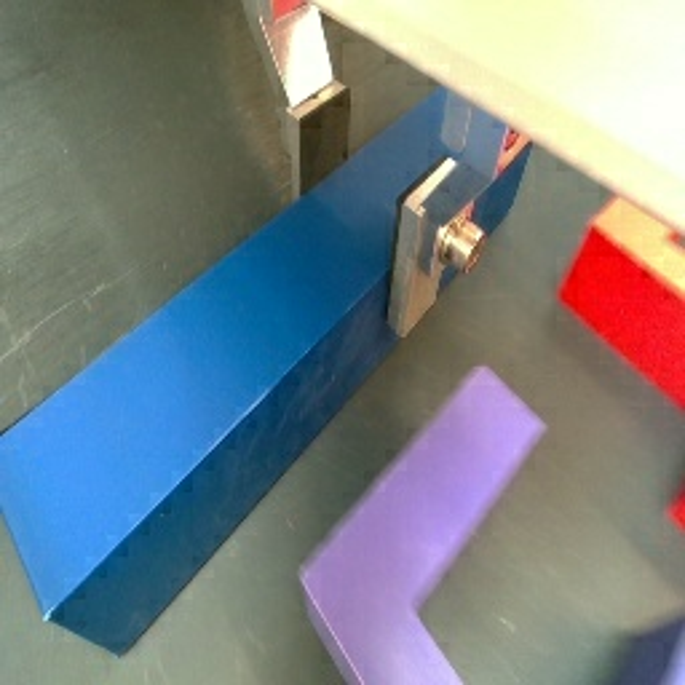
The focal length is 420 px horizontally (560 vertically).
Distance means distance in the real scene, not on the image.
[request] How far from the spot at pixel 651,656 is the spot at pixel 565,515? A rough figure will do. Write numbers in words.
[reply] Three centimetres
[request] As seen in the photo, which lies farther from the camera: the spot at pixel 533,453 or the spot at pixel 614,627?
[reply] The spot at pixel 533,453
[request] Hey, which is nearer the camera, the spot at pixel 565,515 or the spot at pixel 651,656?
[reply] The spot at pixel 651,656
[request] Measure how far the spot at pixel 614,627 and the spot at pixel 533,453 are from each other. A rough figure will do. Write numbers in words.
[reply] Four centimetres
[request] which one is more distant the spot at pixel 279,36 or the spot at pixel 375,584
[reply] The spot at pixel 279,36
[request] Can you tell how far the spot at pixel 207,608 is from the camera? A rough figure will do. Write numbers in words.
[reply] Twelve centimetres
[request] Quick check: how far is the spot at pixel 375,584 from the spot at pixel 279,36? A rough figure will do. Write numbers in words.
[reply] Thirteen centimetres
